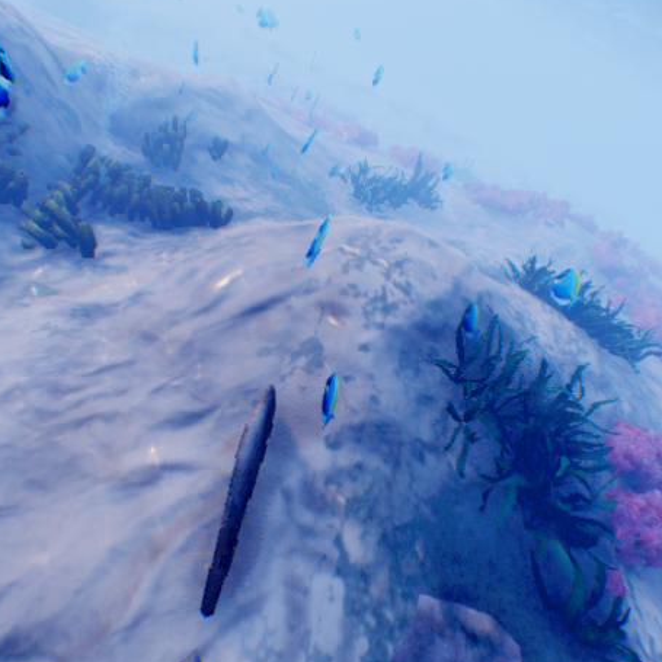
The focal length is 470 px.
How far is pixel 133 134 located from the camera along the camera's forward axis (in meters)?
10.8

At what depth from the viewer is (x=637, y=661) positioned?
3.81 m

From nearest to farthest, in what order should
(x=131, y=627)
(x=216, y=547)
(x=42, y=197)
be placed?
(x=131, y=627), (x=216, y=547), (x=42, y=197)

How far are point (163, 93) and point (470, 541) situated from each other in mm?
11579

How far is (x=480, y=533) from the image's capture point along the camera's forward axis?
15.4ft

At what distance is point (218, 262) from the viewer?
6.42 meters

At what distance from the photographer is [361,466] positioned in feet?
14.7

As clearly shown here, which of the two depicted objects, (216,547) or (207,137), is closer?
(216,547)

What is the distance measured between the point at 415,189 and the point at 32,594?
15.1 m

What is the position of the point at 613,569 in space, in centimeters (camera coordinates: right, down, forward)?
(332, 281, 501)

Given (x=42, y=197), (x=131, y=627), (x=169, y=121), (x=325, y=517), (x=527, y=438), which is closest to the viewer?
(x=131, y=627)

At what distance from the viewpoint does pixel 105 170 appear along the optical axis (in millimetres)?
8603

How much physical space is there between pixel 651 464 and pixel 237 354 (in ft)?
20.4

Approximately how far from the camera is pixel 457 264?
22.6 feet

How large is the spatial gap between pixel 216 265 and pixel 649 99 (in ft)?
276

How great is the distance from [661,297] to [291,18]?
84681 millimetres

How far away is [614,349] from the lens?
850cm

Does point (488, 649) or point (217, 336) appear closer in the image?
point (488, 649)

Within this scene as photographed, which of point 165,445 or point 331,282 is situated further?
point 331,282

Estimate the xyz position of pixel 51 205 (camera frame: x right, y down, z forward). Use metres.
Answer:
(-3.80, -1.67, 6.87)

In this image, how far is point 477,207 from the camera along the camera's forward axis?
1977 centimetres

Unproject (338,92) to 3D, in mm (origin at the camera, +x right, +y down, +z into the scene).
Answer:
(767, -18770, 39282)

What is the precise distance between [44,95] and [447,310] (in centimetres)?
804
